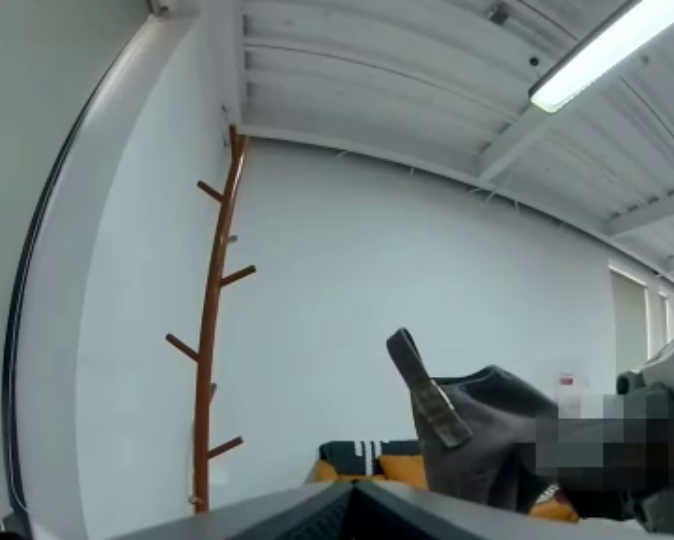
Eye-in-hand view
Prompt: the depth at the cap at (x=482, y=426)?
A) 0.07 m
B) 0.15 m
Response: B

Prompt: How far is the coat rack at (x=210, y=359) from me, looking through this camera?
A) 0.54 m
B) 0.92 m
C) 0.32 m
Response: A

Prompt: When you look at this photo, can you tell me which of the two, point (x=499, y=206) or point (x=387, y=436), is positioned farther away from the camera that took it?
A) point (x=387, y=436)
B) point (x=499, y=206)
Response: B

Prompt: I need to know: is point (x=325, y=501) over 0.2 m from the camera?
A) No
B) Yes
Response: A

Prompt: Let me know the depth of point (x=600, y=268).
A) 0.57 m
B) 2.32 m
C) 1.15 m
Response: B

